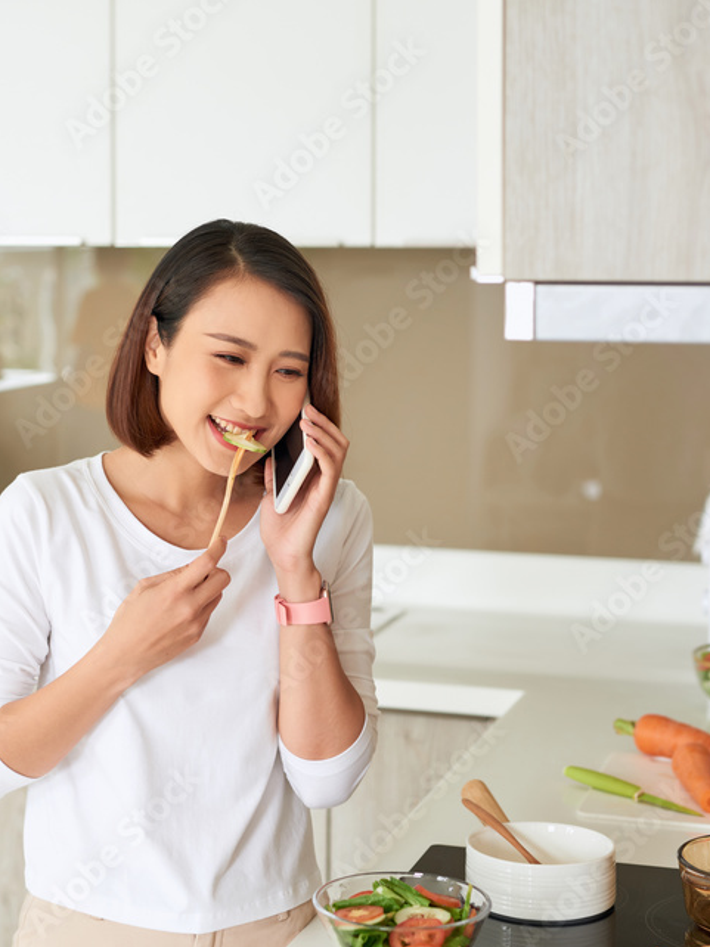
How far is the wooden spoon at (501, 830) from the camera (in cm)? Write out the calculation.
Opposite edges: (464, 798), (540, 863)
Real span across the view ≈ 9.4 cm
Span in pixels = √((540 − 464)² + (863 − 798)²) = 100 px
Focal length ≈ 1450 px
Depth = focal length × real span / span in pixels = 1450 × 9.4 / 100 = 136.3 cm
